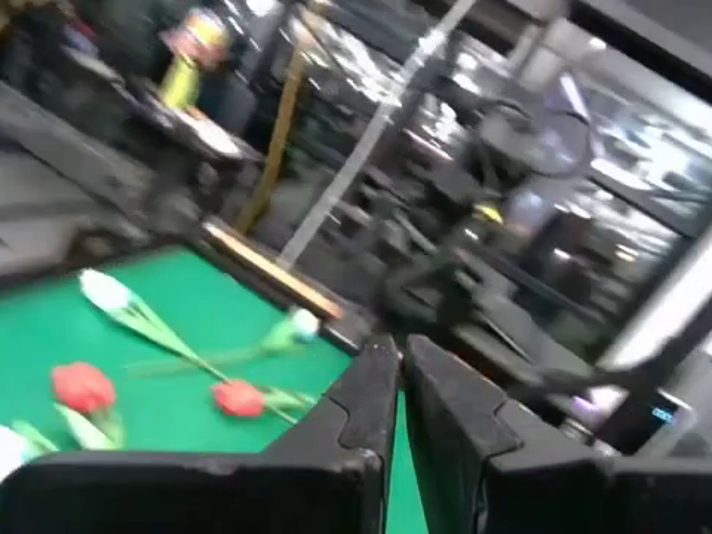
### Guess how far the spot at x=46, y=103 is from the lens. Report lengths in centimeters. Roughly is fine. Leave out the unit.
338

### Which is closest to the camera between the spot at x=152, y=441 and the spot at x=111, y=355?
spot at x=152, y=441

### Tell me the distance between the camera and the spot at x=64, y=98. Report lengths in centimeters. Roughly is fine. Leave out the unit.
336

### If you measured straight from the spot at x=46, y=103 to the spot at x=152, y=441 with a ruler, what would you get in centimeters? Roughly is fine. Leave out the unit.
385

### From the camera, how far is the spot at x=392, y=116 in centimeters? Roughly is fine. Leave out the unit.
114

